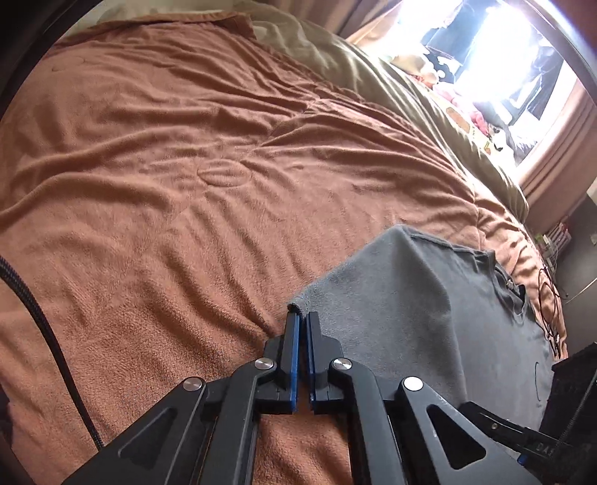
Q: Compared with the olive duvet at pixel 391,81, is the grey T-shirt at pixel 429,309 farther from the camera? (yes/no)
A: No.
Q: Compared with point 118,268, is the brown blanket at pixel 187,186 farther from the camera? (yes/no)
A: Yes.
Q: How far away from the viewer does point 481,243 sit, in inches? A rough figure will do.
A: Somewhere near 13 in.
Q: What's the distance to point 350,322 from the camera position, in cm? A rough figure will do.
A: Approximately 15 cm.
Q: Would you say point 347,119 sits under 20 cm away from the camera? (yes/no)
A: No.
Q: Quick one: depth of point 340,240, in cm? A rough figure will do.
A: 21 cm.
